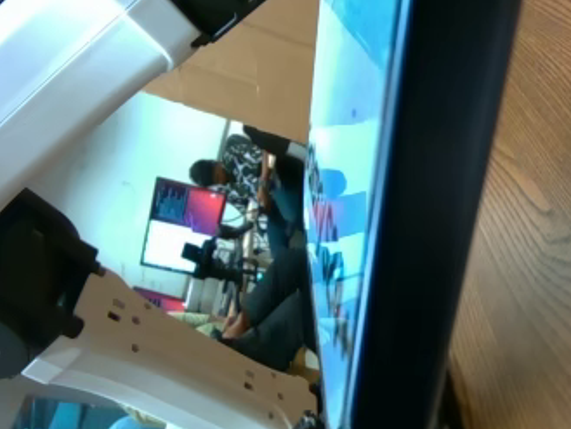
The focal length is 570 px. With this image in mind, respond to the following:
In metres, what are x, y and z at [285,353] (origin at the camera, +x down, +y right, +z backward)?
(0.495, 0.006, -2.003)

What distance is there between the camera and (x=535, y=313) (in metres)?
0.430

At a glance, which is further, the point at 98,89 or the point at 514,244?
the point at 514,244

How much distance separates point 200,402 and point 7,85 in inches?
8.88

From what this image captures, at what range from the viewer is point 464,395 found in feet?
1.652

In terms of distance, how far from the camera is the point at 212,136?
4396 millimetres

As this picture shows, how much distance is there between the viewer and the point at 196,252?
274.2cm

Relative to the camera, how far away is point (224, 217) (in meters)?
2.976

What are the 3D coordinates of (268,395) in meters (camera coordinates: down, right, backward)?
(0.129, -0.011, -0.403)

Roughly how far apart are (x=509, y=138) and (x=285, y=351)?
1.575 m

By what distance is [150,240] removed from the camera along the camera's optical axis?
9.413 feet

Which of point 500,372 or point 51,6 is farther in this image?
point 500,372

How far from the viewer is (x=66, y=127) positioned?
0.850 ft

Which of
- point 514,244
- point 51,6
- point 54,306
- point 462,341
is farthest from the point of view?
point 462,341

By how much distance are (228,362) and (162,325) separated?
5.4 cm

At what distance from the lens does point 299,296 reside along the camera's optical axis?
2.071 m

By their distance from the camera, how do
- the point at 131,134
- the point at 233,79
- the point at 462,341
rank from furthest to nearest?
1. the point at 131,134
2. the point at 233,79
3. the point at 462,341

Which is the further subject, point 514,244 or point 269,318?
point 269,318

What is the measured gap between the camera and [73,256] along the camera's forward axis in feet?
1.166

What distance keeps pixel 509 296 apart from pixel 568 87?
7.48 inches

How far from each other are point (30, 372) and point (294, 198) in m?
3.479

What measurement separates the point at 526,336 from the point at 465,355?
96 mm

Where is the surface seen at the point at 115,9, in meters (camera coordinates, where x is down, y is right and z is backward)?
(-0.077, -0.063, -0.226)
